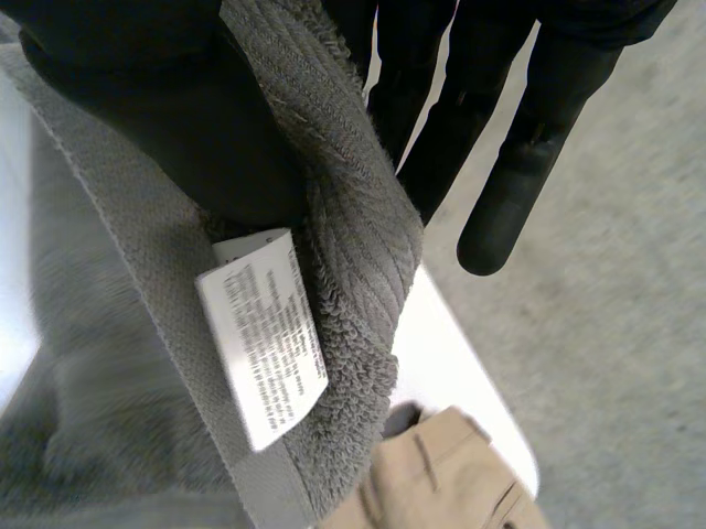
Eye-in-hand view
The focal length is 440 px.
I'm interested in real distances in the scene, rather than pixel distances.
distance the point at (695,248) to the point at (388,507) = 0.51 m.
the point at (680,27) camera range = 0.52 m.
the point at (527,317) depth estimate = 0.68 m.
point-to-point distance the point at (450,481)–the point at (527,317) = 0.36 m.
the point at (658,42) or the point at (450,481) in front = The point at (450,481).
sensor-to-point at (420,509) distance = 0.34 m.
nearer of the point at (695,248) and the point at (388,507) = The point at (388,507).
